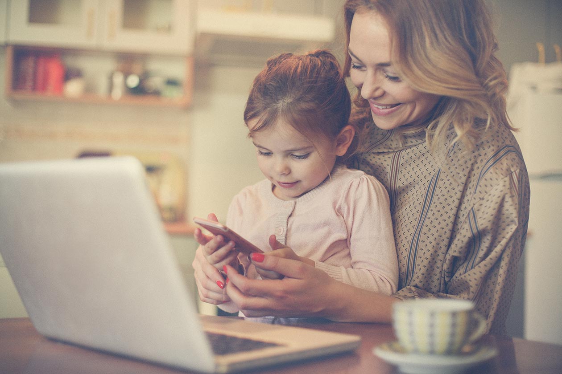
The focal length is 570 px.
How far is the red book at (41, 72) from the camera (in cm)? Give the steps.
Edge pixels: (41, 55), (40, 93)
Physical size ≈ 21.8 cm
Size in the image = √((41 - 40)² + (93 - 55)²) = 38 px
Distance = focal length × physical size / size in the image = 570 × 21.8 / 38 = 327.0 cm
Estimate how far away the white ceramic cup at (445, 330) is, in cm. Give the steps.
Edge pixels: (392, 324), (486, 324)
Physical size ≈ 9.6 cm
Size in the image = 486 - 392 = 94 px
Distance = focal length × physical size / size in the image = 570 × 9.6 / 94 = 58.2 cm
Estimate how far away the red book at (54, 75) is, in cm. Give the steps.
Edge pixels: (55, 55), (54, 95)
Physical size ≈ 22.8 cm
Size in the image = √((55 - 54)² + (95 - 55)²) = 40 px
Distance = focal length × physical size / size in the image = 570 × 22.8 / 40 = 324.9 cm
